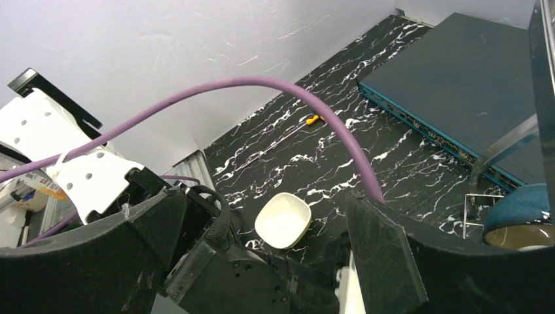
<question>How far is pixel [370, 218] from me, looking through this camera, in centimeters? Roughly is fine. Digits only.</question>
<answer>11</answer>
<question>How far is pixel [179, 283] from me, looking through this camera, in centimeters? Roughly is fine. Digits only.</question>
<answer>16</answer>
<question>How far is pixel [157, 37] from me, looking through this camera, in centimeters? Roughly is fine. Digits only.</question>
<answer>63</answer>
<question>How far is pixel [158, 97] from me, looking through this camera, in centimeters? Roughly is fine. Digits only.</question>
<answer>70</answer>
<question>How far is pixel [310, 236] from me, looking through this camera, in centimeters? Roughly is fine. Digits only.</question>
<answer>55</answer>
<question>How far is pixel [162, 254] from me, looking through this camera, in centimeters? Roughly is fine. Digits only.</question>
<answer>12</answer>
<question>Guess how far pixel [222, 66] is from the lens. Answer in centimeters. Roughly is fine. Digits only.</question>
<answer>73</answer>
